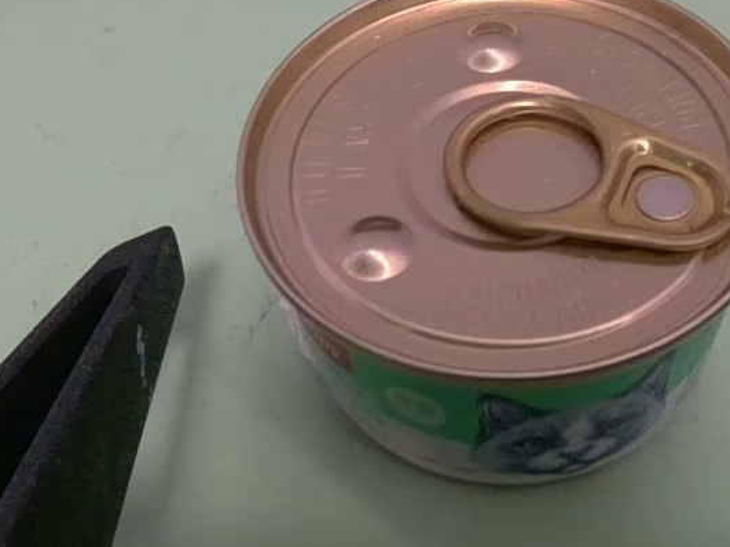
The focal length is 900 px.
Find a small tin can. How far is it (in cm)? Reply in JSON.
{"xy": [517, 146], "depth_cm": 11.1}
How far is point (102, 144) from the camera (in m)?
0.164
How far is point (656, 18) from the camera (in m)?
0.119
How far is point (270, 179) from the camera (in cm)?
10.8
